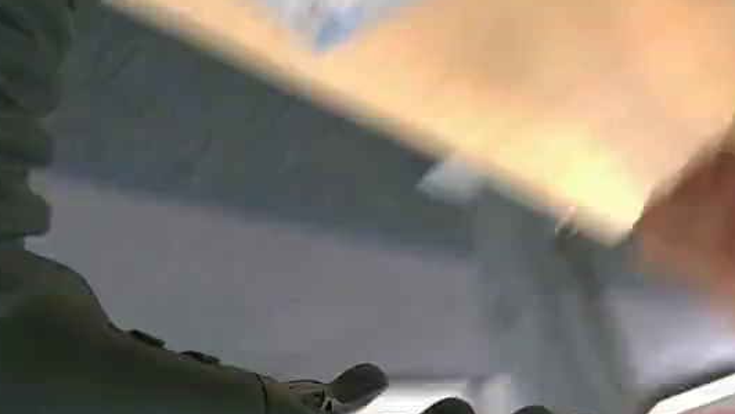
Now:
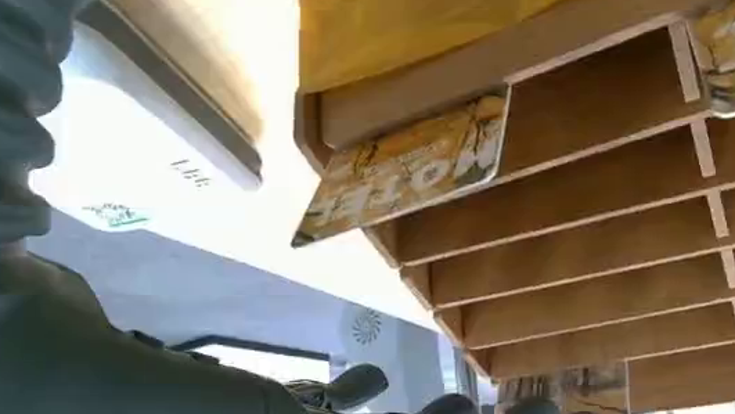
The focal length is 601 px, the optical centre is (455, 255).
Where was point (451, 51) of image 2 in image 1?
out of view
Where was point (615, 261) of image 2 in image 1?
out of view
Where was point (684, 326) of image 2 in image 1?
out of view
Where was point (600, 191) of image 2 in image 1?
out of view
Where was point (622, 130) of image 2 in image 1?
out of view
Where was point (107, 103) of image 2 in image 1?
out of view
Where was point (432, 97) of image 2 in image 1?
out of view
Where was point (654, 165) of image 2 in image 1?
out of view
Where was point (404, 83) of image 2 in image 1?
out of view
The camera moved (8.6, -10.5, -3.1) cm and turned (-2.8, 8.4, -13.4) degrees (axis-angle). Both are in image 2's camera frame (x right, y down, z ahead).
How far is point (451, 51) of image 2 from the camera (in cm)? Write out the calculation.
Same point in image 1: out of view, so can't triangulate
Depth by eye ~ 15.4 cm
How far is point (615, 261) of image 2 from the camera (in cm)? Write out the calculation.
Same point in image 1: out of view, so can't triangulate
Depth by eye ~ 19.1 cm
